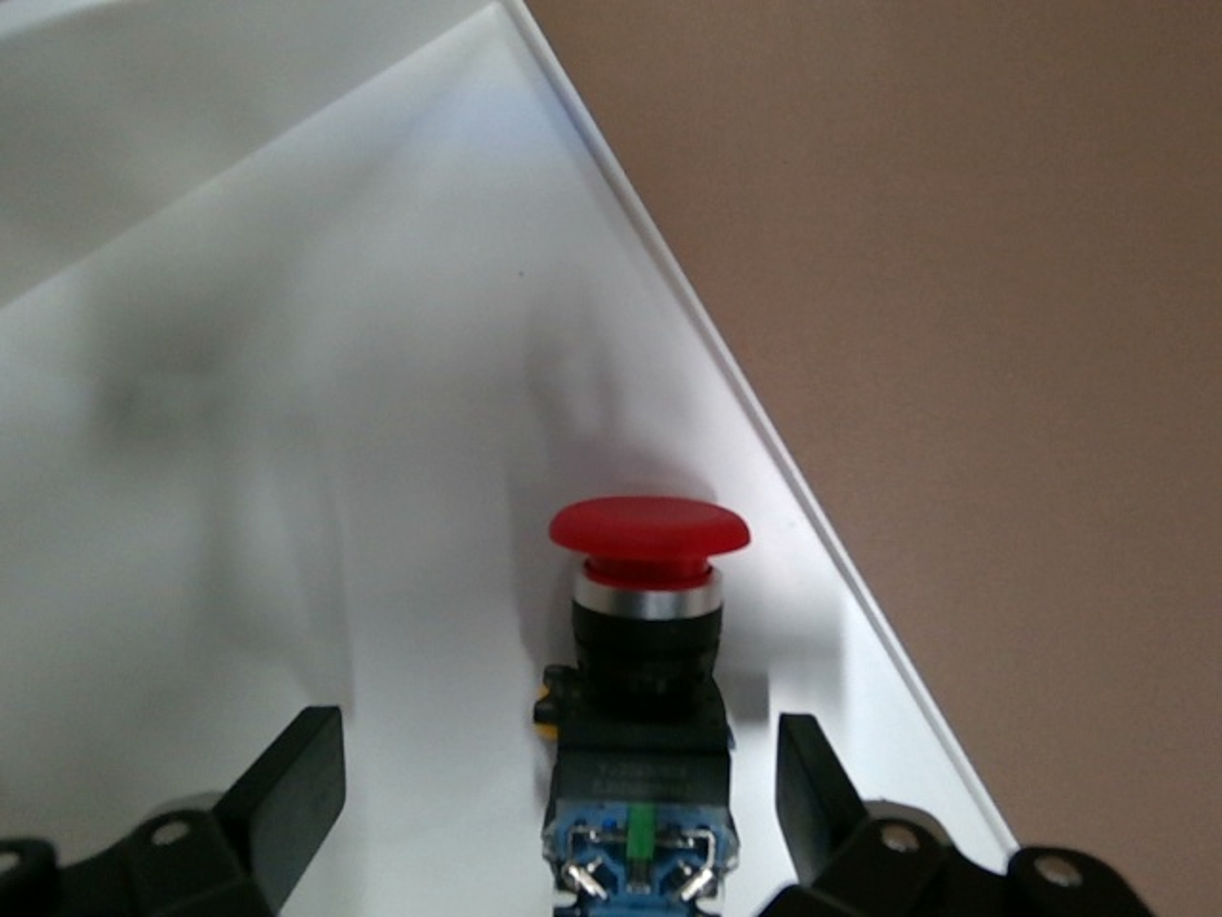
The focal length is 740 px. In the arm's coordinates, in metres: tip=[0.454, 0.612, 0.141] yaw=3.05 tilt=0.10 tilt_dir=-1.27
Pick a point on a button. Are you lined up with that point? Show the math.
Button: at (638, 709)
Where the gripper would land: (567, 730)
Offset right in the image ~ 0.016 m
Offset up in the image ~ 0.014 m
Image right, in the arm's axes = (cos(yaw), sin(yaw)) = (cos(3.05), sin(3.05)) = (-0.996, 0.091)
Image up, in the arm's axes = (-sin(yaw), cos(yaw)) = (-0.091, -0.996)
Move = offset right * image right + offset up * image up = 0.016 * (-0.996, 0.091) + 0.014 * (-0.091, -0.996) = (-0.017, -0.012) m
Goal = tip + move = (0.454, 0.612) + (-0.017, -0.012) = (0.437, 0.600) m
Length of the move = sqrt((-0.017)**2 + (-0.012)**2) = 0.021 m
Lined up (within 0.02 m)? 0.021 >= 0.02, so no
